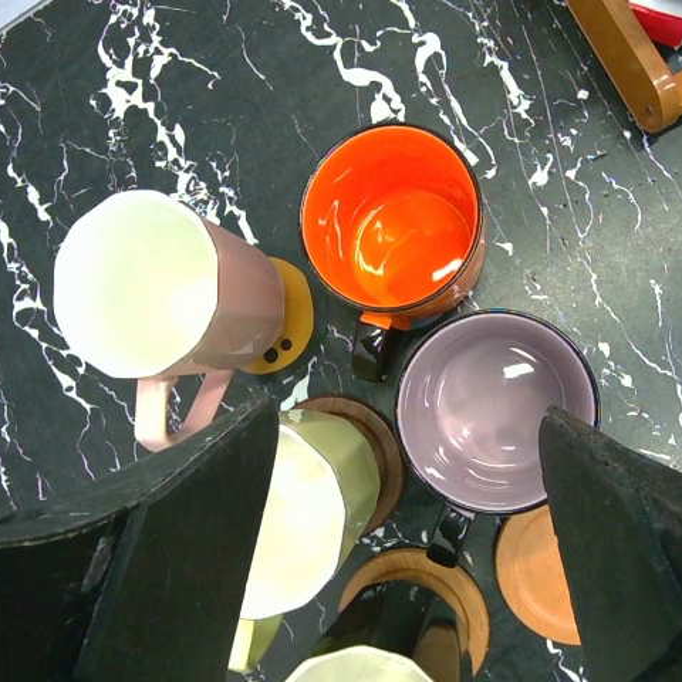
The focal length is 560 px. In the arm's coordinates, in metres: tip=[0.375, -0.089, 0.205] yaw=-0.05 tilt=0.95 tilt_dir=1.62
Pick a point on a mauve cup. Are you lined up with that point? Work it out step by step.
Mauve cup: at (480, 382)
Where the gripper would land if lowered straight down: (448, 399)
Error right in the picture ≈ 0.019 m
Error up in the picture ≈ 0.010 m
Picture right, in the arm's axes = (cos(yaw), sin(yaw)) = (cos(-0.05), sin(-0.05)) = (0.999, -0.050)
Picture up, in the arm's axes = (-sin(yaw), cos(yaw)) = (0.050, 0.999)
Move = error right × picture right + error up × picture up = 0.019 × (0.999, -0.050) + 0.010 × (0.050, 0.999) = (0.019, 0.009) m
New position = tip + move = (0.375, -0.089) + (0.019, 0.009) = (0.394, -0.080) m
Distance to move = √(0.019² + 0.009²) = 0.021 m
Lined up (within 0.02 m)? 0.021 ≥ 0.02, so no
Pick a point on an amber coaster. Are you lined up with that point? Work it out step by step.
Amber coaster: at (527, 557)
Where the gripper would land if lowered straight down: (448, 399)
Error right in the picture ≈ 0.046 m
Error up in the picture ≈ -0.091 m
Picture right, in the arm's axes = (cos(yaw), sin(yaw)) = (cos(-0.05), sin(-0.05)) = (0.999, -0.050)
Picture up, in the arm's axes = (-sin(yaw), cos(yaw)) = (0.050, 0.999)
Move = error right × picture right + error up × picture up = 0.046 × (0.999, -0.050) + (-0.091) × (0.050, 0.999) = (0.041, -0.093) m
New position = tip + move = (0.375, -0.089) + (0.041, -0.093) = (0.416, -0.182) m
Distance to move = √(0.041² + (-0.093)²) = 0.102 m
Lined up (within 0.02 m)? 0.102 ≥ 0.02, so no
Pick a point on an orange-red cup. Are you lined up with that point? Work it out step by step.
Orange-red cup: at (391, 202)
Where the gripper would land if lowered straight down: (448, 399)
Error right in the picture ≈ -0.034 m
Error up in the picture ≈ 0.116 m
Picture right, in the arm's axes = (cos(yaw), sin(yaw)) = (cos(-0.05), sin(-0.05)) = (0.999, -0.050)
Picture up, in the arm's axes = (-sin(yaw), cos(yaw)) = (0.050, 0.999)
Move = error right × picture right + error up × picture up = -0.034 × (0.999, -0.050) + 0.116 × (0.050, 0.999) = (-0.028, 0.118) m
New position = tip + move = (0.375, -0.089) + (-0.028, 0.118) = (0.347, 0.029) m
Distance to move = √((-0.028)² + 0.118²) = 0.121 m
Lined up (within 0.02 m)? 0.121 ≥ 0.02, so no
